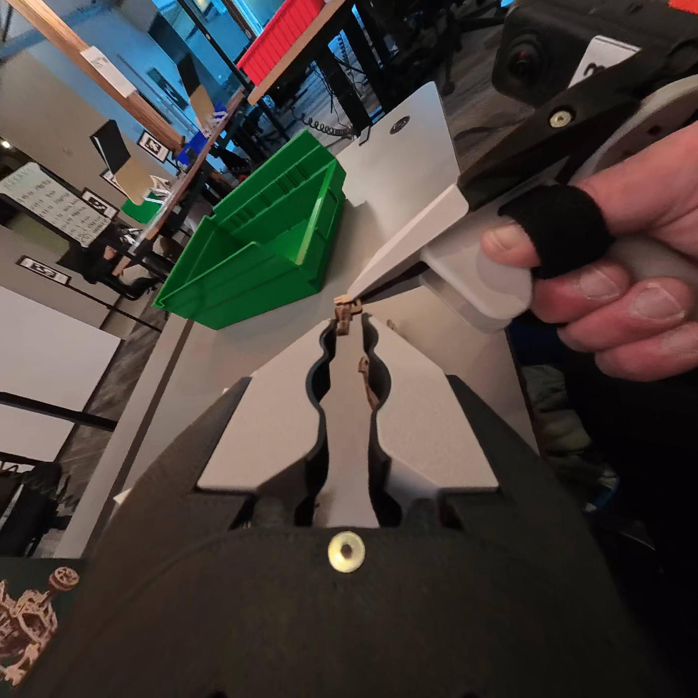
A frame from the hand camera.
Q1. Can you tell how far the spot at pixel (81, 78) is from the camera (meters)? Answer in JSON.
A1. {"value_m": 4.798}

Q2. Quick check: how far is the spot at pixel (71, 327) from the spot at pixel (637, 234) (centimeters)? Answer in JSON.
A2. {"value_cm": 538.6}

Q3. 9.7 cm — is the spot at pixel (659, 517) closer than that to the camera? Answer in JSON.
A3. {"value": false}

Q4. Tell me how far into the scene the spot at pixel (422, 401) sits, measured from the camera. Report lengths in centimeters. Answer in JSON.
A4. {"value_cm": 8.4}

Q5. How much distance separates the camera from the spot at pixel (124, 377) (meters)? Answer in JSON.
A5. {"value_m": 3.518}

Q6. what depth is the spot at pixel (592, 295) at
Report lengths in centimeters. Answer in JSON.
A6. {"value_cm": 11.7}

